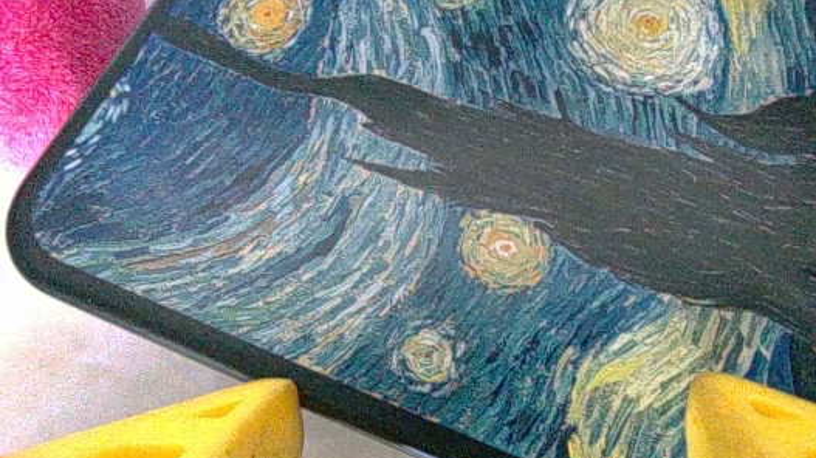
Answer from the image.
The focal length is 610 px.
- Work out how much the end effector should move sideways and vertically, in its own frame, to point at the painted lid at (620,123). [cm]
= right 2.3, up 3.4
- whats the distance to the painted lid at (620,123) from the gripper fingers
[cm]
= 5.5
